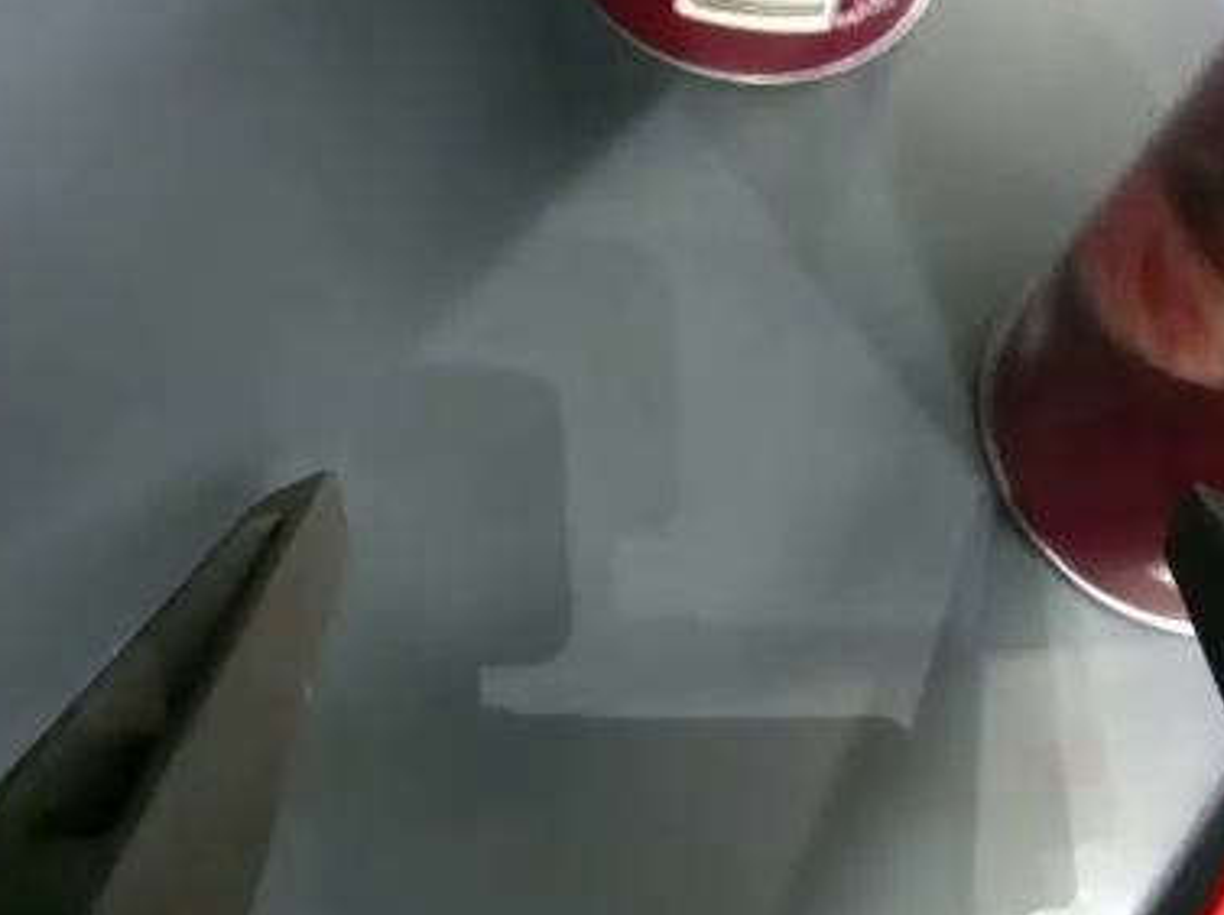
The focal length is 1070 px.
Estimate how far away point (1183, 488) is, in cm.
12.8
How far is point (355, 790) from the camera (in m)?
0.146
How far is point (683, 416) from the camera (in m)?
0.163
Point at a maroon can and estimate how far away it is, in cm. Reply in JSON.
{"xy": [738, 21], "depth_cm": 16.4}
